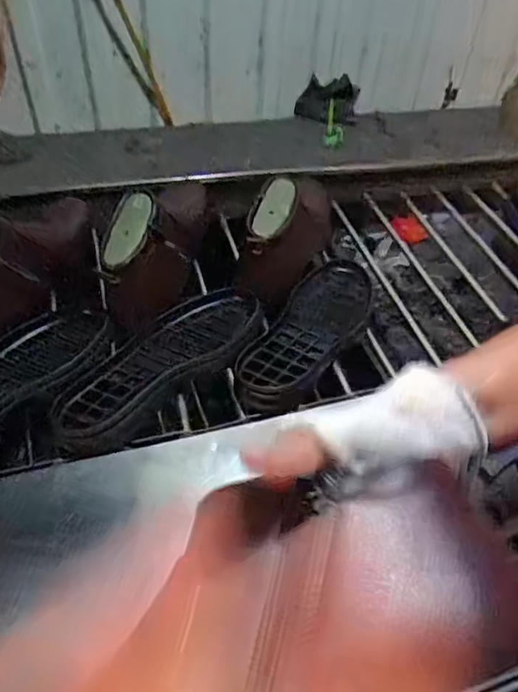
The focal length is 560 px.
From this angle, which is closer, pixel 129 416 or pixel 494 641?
pixel 494 641

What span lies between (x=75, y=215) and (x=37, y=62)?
1.033 ft

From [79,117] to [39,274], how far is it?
18.27 inches

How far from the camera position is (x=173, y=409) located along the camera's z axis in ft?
2.06

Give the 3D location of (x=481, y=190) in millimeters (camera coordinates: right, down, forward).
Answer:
(388, -269, 984)

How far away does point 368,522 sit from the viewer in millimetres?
232

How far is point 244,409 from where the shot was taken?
2.049 ft

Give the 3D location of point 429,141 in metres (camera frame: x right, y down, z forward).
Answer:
(0.343, -0.405, 1.148)

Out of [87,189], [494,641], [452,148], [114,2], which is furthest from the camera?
[452,148]

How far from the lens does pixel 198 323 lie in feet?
2.34

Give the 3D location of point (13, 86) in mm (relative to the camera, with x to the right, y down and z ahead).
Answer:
(-396, -416, 994)

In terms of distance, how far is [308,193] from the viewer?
93.7 cm

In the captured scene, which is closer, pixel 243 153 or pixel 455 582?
pixel 455 582

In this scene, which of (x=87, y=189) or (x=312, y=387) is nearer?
(x=312, y=387)

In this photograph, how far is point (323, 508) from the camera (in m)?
0.23

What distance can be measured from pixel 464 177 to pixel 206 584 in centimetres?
93.7

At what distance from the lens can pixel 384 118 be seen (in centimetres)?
108.6

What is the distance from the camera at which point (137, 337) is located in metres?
0.68

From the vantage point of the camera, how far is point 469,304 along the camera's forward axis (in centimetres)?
91.0

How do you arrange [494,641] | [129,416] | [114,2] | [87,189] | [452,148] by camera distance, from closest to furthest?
[494,641] → [129,416] → [87,189] → [114,2] → [452,148]

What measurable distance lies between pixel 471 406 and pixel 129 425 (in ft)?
1.31

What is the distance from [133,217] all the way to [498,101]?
0.78 metres

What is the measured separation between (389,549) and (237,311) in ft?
1.69
